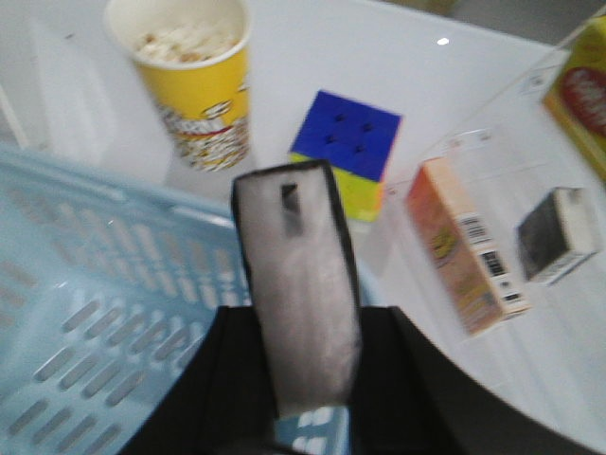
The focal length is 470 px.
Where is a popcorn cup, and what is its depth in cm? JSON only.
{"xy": [193, 81], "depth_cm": 37.6}
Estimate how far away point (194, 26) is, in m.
0.423
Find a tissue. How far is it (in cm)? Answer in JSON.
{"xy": [294, 237], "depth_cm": 9.4}
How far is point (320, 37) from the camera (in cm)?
62.7
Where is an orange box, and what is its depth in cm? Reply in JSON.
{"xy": [465, 241], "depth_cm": 40.0}
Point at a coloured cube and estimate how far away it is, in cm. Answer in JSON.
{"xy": [350, 146], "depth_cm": 43.4}
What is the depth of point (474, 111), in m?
0.574
